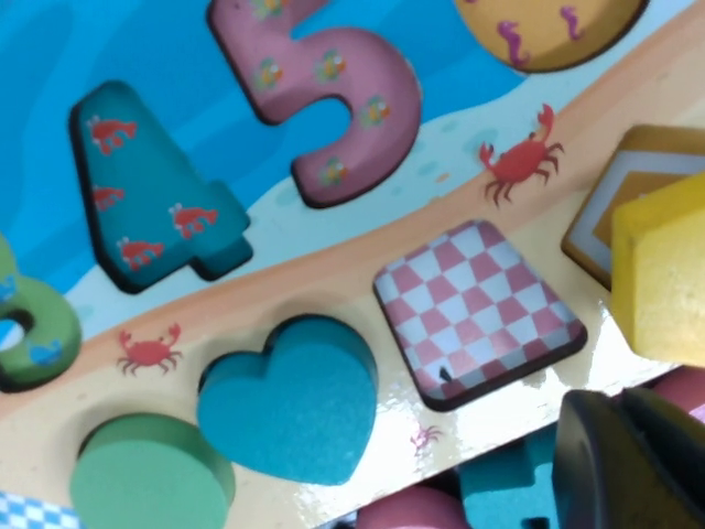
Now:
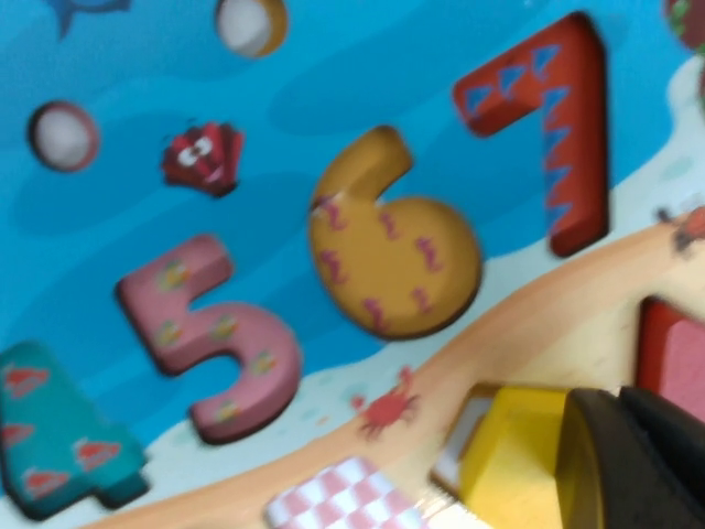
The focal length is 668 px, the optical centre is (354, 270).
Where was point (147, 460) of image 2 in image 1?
[248, 223]
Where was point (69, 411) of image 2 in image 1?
[162, 169]
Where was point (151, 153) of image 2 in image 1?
out of view
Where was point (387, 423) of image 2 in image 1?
[520, 179]
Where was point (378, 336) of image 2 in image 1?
[515, 69]
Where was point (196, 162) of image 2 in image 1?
out of view
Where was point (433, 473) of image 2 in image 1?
[566, 243]
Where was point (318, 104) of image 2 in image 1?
out of view
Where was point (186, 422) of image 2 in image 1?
[290, 179]
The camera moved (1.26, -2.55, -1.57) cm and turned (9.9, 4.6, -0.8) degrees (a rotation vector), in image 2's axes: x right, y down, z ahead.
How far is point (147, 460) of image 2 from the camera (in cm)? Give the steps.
Match in image 1: (248, 223)
Lens distortion: small
With the camera's turn undone = (248, 223) rotated by (-9.9, -4.6, 0.8) degrees = (192, 337)
Shift in y = 337 - 460 = -123 px
Pixels from centre = 337 - 270 = 67 px
Depth = (focal length × move down - pixels from centre × move ahead) / shift = (668 × (-2.55) - 67 × (-1.57)) / (-123) = (-1703.4 - (-105.19)) / (-123) = -1598.21 / (-123) = 13.0 cm
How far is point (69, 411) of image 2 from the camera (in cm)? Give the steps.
Match in image 1: (162, 169)
Lens distortion: small
With the camera's turn undone = (162, 169) rotated by (-9.9, -4.6, 0.8) degrees = (106, 281)
Shift in y = 281 - 411 = -130 px
Pixels from centre = 281 - 270 = 11 px
Depth = (focal length × move down - pixels from centre × move ahead) / shift = (668 × (-2.55) - 11 × (-1.57)) / (-130) = (-1703.4 - (-17.27)) / (-130) = -1686.13 / (-130) = 13.0 cm
